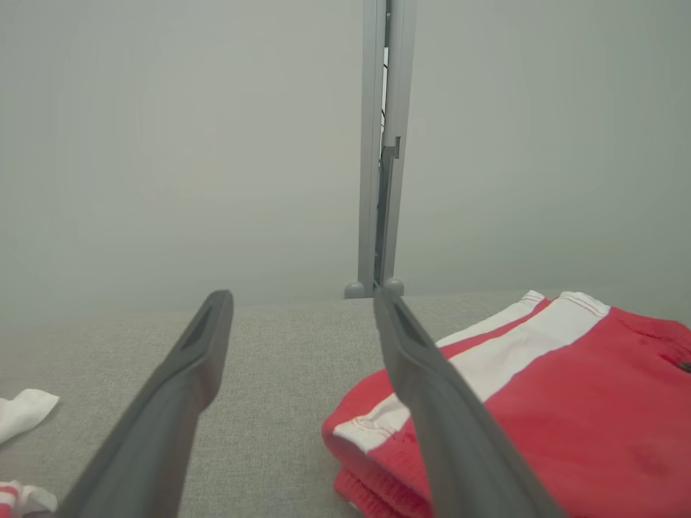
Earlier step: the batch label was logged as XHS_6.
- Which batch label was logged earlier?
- The batch label logged earlier was XHS_6.
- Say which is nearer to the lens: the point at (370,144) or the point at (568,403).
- the point at (568,403)
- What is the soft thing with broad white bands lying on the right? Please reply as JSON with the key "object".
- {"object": "red cloth item with white stripes, possibly a garment"}
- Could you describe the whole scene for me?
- A gripper with two grey fingers reaches over a grey, fabric-like surface. A red cloth item with white stripes lies on the right, and bits of white and red-and-white material show at the lower left. Behind the surface are plain pale panels with upright metal framing between them.
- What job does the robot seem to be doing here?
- It seems to be handling cloth items, perhaps picking up or folding them.
